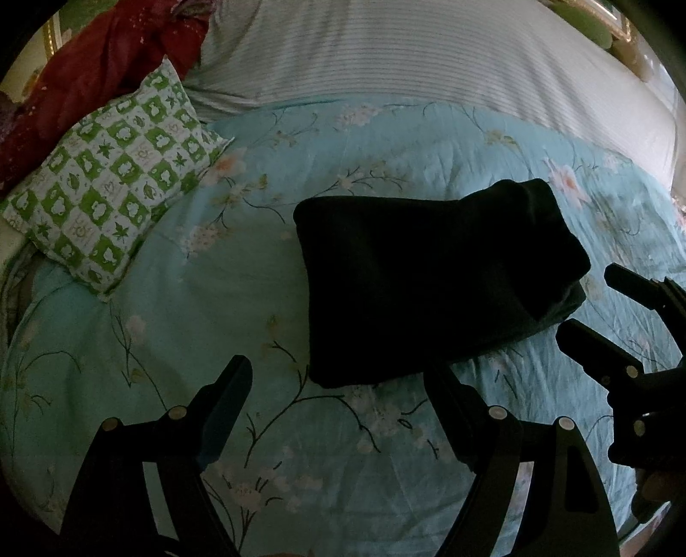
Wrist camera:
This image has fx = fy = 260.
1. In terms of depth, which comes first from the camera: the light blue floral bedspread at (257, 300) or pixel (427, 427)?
Pixel (427, 427) is closer to the camera.
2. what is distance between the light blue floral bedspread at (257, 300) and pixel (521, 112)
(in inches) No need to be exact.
Just about 24 inches.
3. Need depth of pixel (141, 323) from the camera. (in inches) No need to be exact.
Estimated at 9 inches.
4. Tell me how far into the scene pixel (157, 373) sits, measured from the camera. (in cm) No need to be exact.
Looks like 19 centimetres.
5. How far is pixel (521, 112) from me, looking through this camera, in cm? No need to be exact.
It's roughly 37 centimetres from the lens.
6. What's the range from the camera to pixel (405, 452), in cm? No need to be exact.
It's 16 centimetres away.
